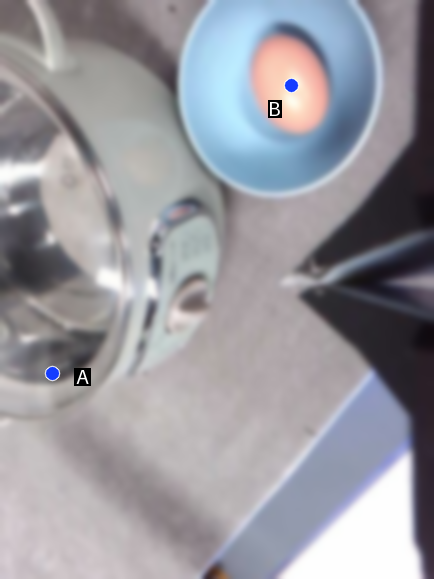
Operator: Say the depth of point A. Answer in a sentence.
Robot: It's about 14.7 inches away.
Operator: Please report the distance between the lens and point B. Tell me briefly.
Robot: Close to 12.2 inches.
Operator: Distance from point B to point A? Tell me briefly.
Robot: Close to 9.7 inches.
